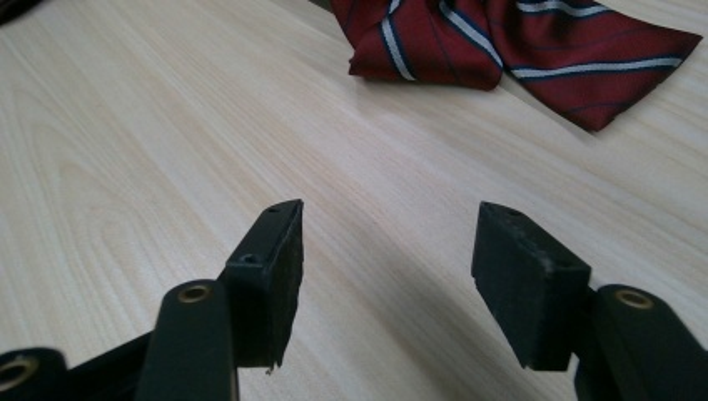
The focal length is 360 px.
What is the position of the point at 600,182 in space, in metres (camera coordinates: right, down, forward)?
(0.093, -0.006, 0.135)

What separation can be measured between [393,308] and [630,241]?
8.6 cm

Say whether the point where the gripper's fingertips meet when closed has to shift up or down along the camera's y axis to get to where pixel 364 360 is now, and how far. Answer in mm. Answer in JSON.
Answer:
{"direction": "down", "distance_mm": 49}

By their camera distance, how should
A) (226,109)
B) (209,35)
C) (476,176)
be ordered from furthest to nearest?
(209,35), (226,109), (476,176)

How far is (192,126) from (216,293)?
0.472 feet

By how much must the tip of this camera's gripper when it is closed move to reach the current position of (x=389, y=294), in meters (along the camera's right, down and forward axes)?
(0.005, 0.028, 0.021)

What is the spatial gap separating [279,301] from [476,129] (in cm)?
11.6

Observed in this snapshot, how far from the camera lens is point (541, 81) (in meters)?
0.150

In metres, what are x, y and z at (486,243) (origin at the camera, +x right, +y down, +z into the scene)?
(0.034, 0.011, 0.092)

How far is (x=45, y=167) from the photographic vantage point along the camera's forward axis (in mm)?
193

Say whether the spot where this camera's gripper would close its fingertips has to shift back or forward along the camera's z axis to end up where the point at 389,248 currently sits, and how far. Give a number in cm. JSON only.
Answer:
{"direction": "forward", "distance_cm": 2.9}

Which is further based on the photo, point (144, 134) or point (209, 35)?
point (209, 35)

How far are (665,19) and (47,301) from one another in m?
0.300

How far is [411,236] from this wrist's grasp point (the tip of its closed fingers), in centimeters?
3.3

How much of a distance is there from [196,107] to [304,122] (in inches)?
2.49

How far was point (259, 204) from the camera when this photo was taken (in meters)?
0.159

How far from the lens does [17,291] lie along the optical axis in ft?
0.539

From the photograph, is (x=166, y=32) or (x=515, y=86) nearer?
(x=515, y=86)

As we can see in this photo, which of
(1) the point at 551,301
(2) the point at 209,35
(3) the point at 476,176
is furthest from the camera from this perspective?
(2) the point at 209,35

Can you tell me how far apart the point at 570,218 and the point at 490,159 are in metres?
0.037

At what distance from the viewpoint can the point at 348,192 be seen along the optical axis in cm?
15.4

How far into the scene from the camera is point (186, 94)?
7.70 inches

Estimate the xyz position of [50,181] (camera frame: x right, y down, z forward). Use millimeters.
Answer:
(-159, -10, 189)

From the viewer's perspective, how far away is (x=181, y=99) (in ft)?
0.639

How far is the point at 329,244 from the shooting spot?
0.480 ft

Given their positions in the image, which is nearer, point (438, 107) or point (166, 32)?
point (438, 107)

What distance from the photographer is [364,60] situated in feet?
0.522
